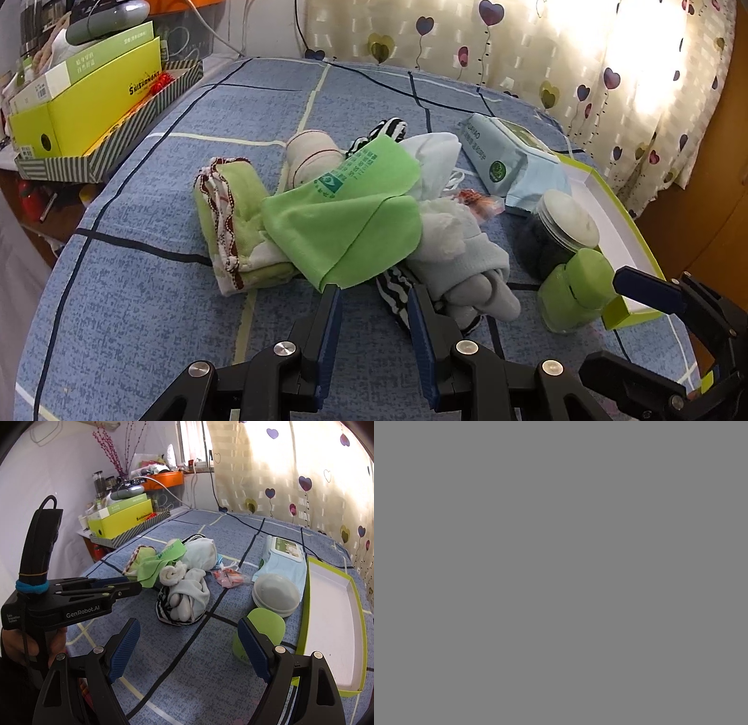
<question>Less than 70mm from the camera: is that where the white-lidded jar located at (274, 594) is?</question>
<answer>No</answer>
<question>Can you tell if the spot at (290, 565) is more than 470mm away from the camera?</question>
<answer>No</answer>
<question>How far into the scene is the spot at (270, 627), counting from the camera in millimeters?</question>
<answer>128</answer>
<question>Estimate depth: the white cloth located at (203, 554). In millimeters, please.</question>
<answer>236</answer>
<question>What's the depth to the small white roll located at (170, 574) in millimeters?</question>
<answer>203</answer>
<question>How distant is the snack wrapper located at (228, 576) from the white-lidded jar located at (274, 594) in millimeters?</question>
<answer>90</answer>
